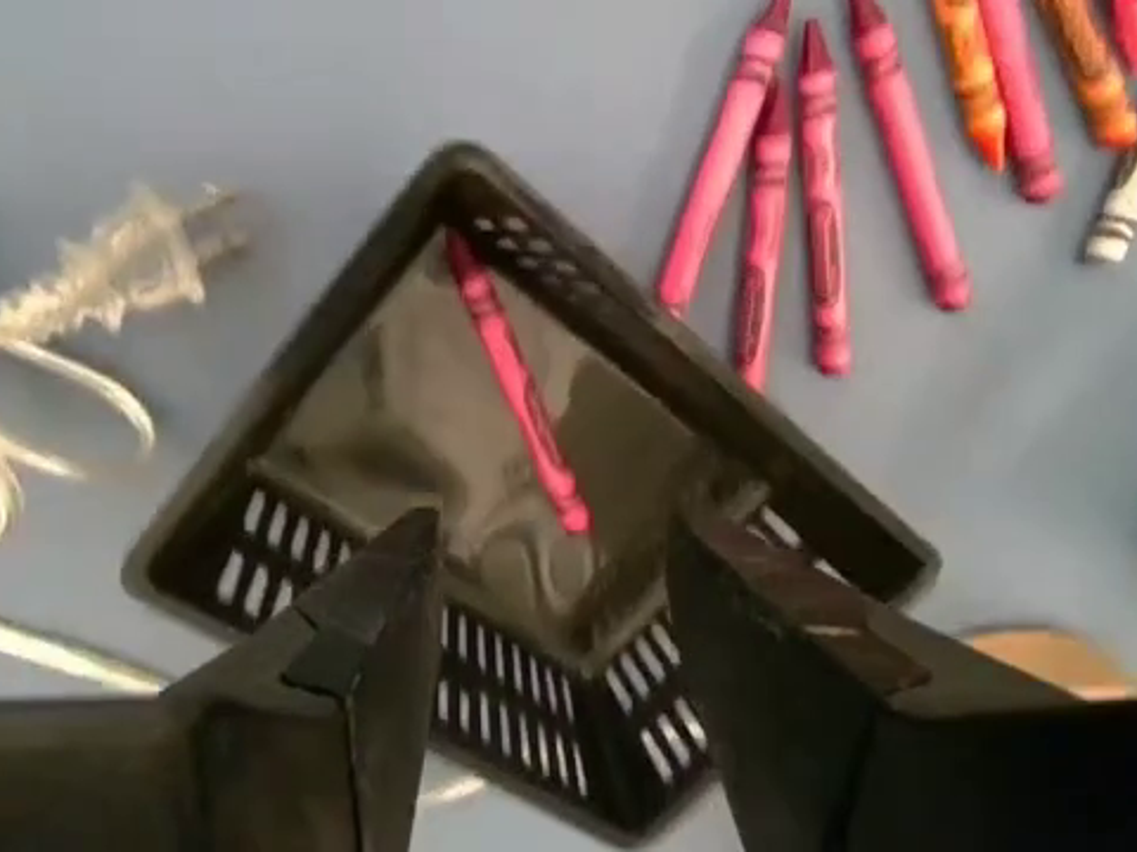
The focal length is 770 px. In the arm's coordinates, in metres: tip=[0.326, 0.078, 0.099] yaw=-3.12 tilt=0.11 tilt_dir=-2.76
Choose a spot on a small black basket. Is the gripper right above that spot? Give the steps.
Small black basket: pixel (529, 507)
Where the gripper would land: (476, 374)
Offset right in the picture ~ 0.016 m
Offset up in the picture ~ -0.041 m
Picture right, in the arm's axes = (cos(yaw), sin(yaw)) = (cos(-3.12), sin(-3.12)) = (-1.000, -0.022)
Picture up, in the arm's axes = (-sin(yaw), cos(yaw)) = (0.022, -1.000)
Move = offset right * picture right + offset up * picture up = 0.016 * (-1.000, -0.022) + (-0.041) * (0.022, -1.000) = (-0.017, 0.041) m
Target = tip + move = (0.326, 0.078) + (-0.017, 0.041) = (0.309, 0.119) m
Length of the move = sqrt((-0.017)**2 + 0.041**2) = 0.044 m
Lined up (within 0.02 m)? 0.044 >= 0.02, so no
